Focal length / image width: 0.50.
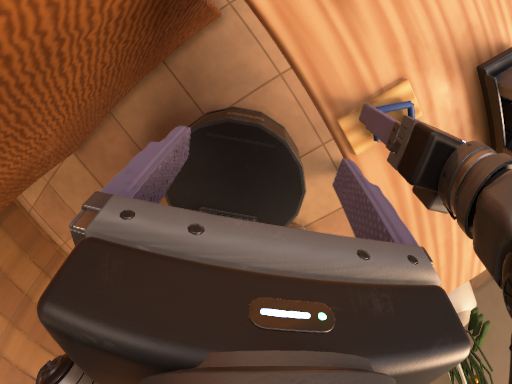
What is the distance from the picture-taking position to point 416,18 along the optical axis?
0.788 feet

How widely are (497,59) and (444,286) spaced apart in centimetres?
53.9

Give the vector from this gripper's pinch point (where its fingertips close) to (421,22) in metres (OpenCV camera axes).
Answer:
(0.214, -0.201, 0.058)

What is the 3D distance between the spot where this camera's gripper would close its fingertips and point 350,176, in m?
0.06

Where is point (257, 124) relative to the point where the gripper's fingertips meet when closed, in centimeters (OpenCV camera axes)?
(-0.1, -21.1, 69.9)

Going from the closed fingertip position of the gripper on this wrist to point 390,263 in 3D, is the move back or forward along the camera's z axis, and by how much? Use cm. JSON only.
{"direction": "back", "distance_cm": 11.3}

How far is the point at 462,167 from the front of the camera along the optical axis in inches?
5.71

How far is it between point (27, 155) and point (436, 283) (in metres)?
0.92

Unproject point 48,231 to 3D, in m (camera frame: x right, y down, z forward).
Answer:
(-1.618, 0.308, 1.543)

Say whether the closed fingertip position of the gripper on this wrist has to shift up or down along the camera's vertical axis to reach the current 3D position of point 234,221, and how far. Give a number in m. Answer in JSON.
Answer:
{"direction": "down", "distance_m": 0.034}

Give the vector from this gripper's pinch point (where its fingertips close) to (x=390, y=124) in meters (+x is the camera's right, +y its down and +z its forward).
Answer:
(0.121, -0.039, 0.033)

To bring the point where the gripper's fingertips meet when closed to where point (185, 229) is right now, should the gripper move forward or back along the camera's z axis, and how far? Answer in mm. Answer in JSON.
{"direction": "back", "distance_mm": 116}

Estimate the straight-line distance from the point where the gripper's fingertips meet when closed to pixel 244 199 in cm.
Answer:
85.9

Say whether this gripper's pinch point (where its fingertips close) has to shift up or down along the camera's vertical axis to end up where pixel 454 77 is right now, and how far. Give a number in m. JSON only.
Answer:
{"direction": "up", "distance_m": 0.143}

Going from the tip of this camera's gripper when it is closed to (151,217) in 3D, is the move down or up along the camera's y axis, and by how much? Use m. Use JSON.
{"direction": "down", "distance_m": 0.033}

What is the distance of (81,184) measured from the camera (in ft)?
4.32

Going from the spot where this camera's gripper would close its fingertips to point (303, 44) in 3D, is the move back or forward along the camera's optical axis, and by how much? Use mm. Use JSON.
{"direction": "forward", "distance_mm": 91}

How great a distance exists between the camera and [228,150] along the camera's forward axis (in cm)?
93.4

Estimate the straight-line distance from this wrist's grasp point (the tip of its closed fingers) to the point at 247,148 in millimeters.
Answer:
757

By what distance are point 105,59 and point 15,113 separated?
0.26 m
